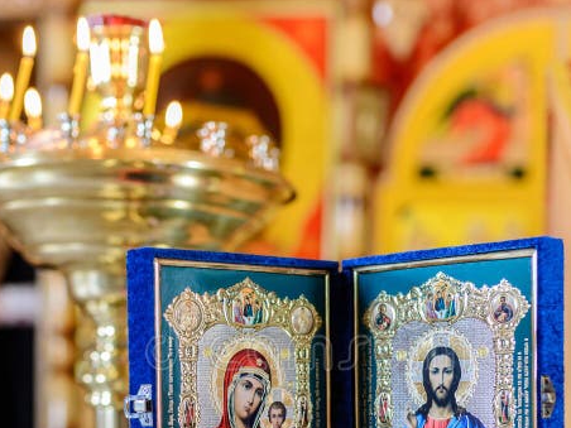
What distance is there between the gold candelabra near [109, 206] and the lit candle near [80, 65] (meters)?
0.319 m

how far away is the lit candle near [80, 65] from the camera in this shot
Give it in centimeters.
209.5 cm

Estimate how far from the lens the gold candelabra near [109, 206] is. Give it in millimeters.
1865 mm

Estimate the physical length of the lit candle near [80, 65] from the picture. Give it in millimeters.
131 mm

